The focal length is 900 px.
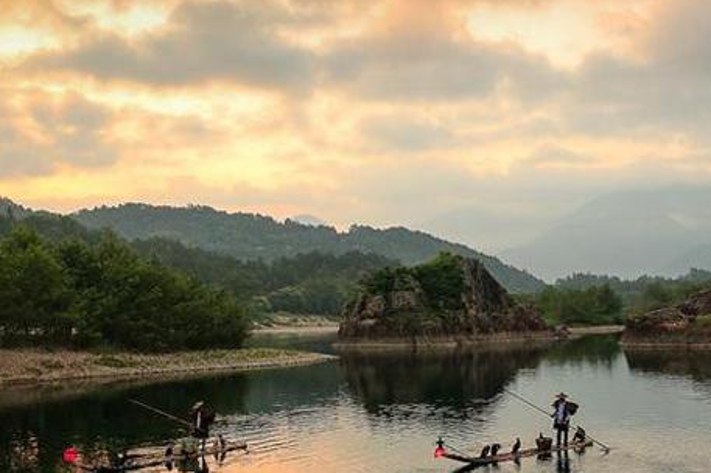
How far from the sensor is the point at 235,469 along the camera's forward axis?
52.7 metres

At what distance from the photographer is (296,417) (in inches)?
2981

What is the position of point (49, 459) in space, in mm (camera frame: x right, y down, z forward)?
(-18681, 13624, 55044)

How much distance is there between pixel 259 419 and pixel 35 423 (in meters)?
17.5

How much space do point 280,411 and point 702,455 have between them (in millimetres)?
38013

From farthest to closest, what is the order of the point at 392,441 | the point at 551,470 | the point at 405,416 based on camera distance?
1. the point at 405,416
2. the point at 392,441
3. the point at 551,470

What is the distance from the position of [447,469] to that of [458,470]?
808 millimetres

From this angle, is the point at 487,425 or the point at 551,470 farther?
the point at 487,425

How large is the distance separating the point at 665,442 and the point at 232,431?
1209 inches

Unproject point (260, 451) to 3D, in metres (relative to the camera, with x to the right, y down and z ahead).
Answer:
(-6.16, 14.01, 58.65)

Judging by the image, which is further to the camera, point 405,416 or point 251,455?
point 405,416

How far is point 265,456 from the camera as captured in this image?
56.8 metres

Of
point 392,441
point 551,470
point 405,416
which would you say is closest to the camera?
point 551,470

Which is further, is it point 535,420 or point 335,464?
point 535,420

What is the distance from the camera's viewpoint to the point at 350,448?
196 feet

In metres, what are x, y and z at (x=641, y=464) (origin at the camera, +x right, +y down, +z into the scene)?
(16.33, 13.02, 51.54)

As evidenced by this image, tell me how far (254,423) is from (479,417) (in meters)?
18.2

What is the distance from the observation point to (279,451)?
193 feet

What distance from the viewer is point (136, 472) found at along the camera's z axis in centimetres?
5139

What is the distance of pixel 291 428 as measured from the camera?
228 ft

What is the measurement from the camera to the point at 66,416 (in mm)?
74579

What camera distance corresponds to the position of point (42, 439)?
2462 inches

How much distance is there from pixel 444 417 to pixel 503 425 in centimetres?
619
